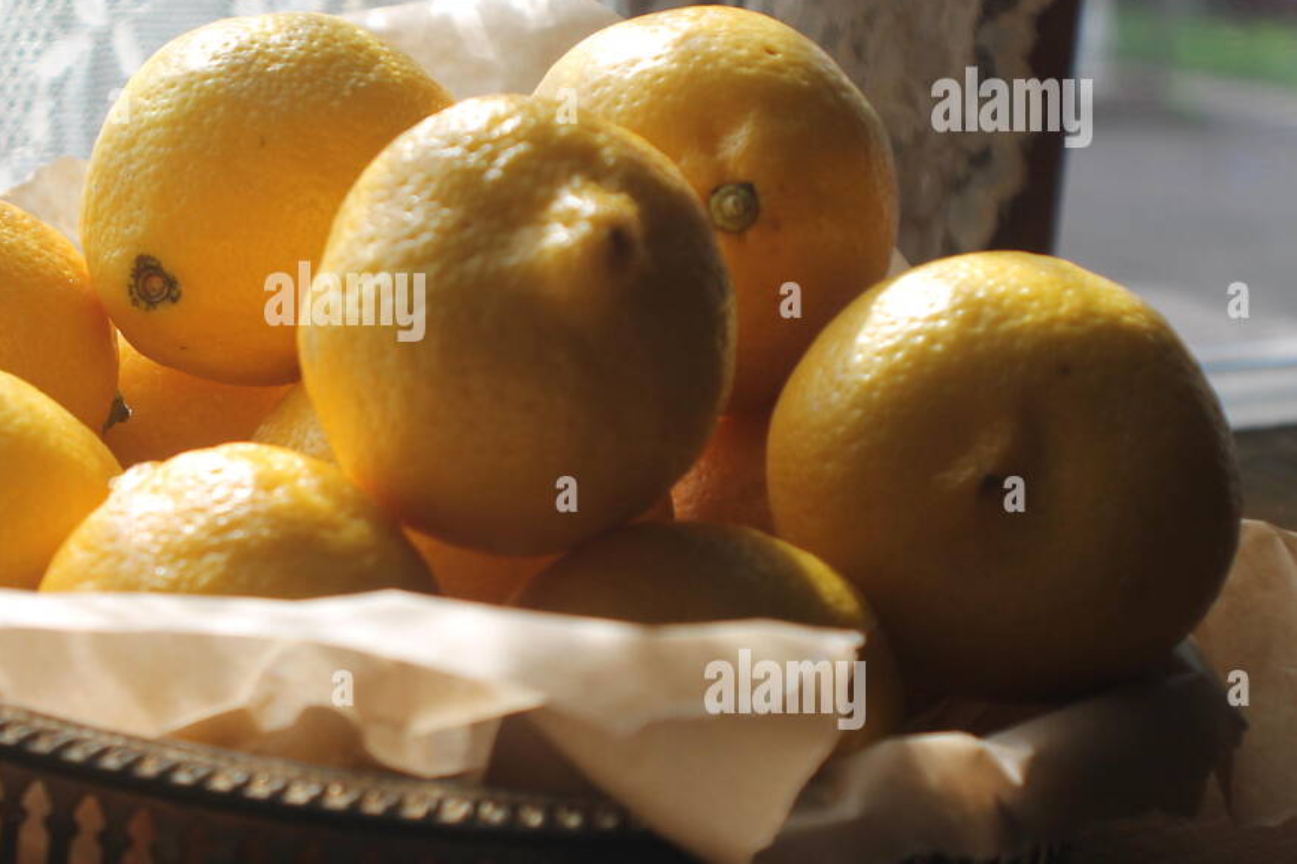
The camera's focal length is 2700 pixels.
Depth reading at pixel x=1120, y=587?
(A) 0.425 m
(B) 0.208 m
(C) 0.050 m
(D) 0.102 m
A
Work out how far the lemon at pixel x=1009, y=473 is from the camera's viewpoint.
(A) 0.423 m
(B) 0.232 m
(C) 0.127 m
A
How far into the scene is the metal tray at pixel x=226, y=837, counting from the camera?
(A) 0.220 m
(B) 0.699 m
(C) 0.392 m
(D) 0.123 m
C
The lemon at pixel x=1009, y=473 and the pile of lemon at pixel x=478, y=367: distance?
(A) 0.056 m
(B) 0.086 m
B
Pixel x=1179, y=388 to the metal tray at pixel x=226, y=837, how far?
(A) 0.089 m
(B) 0.168 m
B
How far does the pile of lemon at pixel x=478, y=367 lie from the point of view of this shot?
(A) 0.415 m
(B) 0.816 m
(C) 0.211 m
A
For the log: distance between pixel x=1081, y=339 and pixel x=294, y=202?
(A) 0.392 m
(B) 0.140 m
(C) 0.083 m
(D) 0.234 m
B
